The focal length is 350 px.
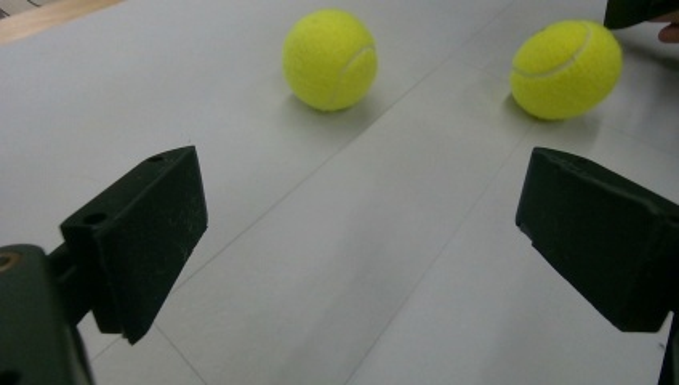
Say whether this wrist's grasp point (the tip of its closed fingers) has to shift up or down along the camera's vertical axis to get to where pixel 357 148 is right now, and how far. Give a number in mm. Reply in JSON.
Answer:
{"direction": "up", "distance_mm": 26}

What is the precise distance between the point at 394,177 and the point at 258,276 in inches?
4.11

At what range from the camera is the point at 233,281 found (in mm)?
176

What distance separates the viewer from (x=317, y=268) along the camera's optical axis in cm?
18.3

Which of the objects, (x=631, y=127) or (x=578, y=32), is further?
(x=631, y=127)

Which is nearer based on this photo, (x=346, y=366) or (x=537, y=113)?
(x=346, y=366)

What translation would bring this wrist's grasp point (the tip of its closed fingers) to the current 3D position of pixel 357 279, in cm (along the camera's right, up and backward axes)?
(0.5, -5.0, -7.3)

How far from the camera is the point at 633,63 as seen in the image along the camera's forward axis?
0.323 meters

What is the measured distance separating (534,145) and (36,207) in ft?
1.052

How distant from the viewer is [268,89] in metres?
0.274

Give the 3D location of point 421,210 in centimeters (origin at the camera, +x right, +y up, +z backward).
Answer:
(5.0, -1.1, -21.0)

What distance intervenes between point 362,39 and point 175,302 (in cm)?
18.7

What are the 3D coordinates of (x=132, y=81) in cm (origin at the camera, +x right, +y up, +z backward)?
(-16.3, 8.8, -27.2)

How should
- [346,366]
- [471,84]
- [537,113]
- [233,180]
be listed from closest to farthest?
1. [346,366]
2. [233,180]
3. [537,113]
4. [471,84]

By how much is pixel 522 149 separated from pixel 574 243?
0.625 feet

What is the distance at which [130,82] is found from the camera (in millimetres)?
271

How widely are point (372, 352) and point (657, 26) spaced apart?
1.512 ft

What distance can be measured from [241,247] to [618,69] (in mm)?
263

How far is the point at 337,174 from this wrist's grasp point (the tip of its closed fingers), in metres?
0.117

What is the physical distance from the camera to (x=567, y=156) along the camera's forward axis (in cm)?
8.6

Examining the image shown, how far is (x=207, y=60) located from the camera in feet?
0.965

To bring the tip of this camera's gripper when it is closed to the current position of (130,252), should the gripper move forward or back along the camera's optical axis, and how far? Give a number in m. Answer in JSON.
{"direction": "back", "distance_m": 0.043}

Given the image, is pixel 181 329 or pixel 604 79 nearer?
pixel 181 329

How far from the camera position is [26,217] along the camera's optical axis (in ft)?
0.630

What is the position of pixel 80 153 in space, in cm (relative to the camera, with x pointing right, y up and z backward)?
(-16.7, 2.6, -22.3)

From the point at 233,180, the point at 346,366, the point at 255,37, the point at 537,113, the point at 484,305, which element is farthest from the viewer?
the point at 255,37

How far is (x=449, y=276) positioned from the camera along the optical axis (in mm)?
184
